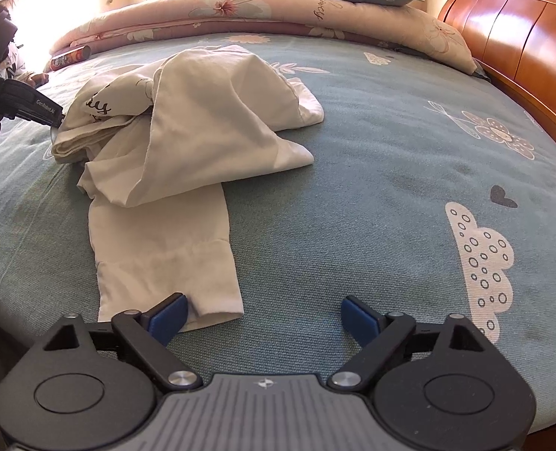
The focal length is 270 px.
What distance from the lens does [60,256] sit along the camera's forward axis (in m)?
0.17

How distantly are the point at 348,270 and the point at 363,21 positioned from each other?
917mm

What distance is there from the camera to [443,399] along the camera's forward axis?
0.142ft

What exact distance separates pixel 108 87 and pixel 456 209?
12.71 inches

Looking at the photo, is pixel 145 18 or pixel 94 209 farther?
pixel 145 18

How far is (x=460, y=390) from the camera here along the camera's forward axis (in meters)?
0.04

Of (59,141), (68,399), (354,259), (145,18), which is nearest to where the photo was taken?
(68,399)

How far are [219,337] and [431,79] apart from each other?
2.256ft

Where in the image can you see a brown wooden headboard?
(517, 42)

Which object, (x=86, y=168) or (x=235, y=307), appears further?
(x=86, y=168)

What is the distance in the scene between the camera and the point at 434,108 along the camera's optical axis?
1.236 feet

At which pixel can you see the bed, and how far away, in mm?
(368,187), 222 mm

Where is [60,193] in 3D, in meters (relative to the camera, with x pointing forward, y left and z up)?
(0.214, 0.216, 0.035)

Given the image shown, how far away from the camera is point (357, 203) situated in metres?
0.21

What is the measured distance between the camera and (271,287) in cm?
15.9

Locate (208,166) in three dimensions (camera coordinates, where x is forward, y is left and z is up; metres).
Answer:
(0.172, 0.044, 0.038)

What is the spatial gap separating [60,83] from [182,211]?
2.631 ft

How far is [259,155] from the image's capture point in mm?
197

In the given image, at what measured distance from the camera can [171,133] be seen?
0.481ft
